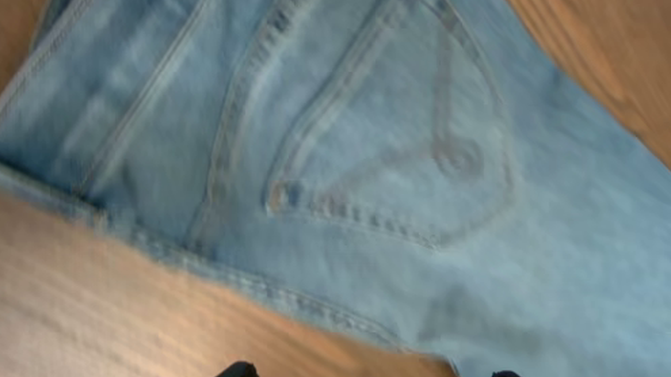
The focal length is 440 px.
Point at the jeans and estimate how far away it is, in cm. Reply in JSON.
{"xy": [331, 140], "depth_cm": 26.7}
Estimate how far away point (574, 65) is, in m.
0.312
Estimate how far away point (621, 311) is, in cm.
39.5
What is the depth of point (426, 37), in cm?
27.0
